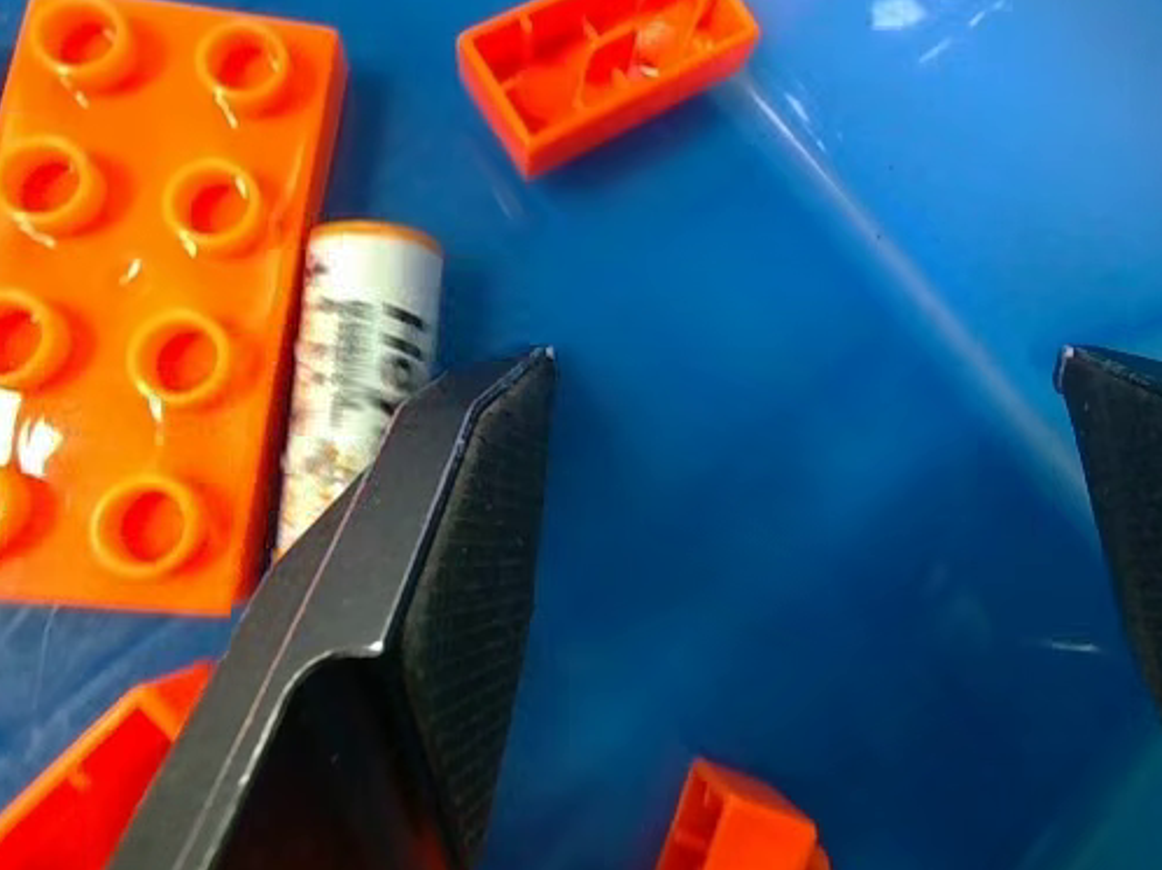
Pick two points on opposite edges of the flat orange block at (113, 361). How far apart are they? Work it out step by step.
Actual size: about 6.2 cm
Endpoints: (72, 605), (174, 3)
Size in the image = sqrt((174 - 72)^2 + (605 - 3)^2) = 611 px
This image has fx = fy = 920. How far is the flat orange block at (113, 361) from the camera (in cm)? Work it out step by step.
Distance from the camera = focal length * actual size / size in the image = 920 * 6.2 / 611 = 9.3 cm
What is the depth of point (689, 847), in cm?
9.4
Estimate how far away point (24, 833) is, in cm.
7.9
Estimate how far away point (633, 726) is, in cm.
10.1
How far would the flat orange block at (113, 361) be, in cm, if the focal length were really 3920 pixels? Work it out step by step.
Distance from the camera = focal length * actual size / size in the image = 3920 * 6.2 / 611 = 39.8 cm
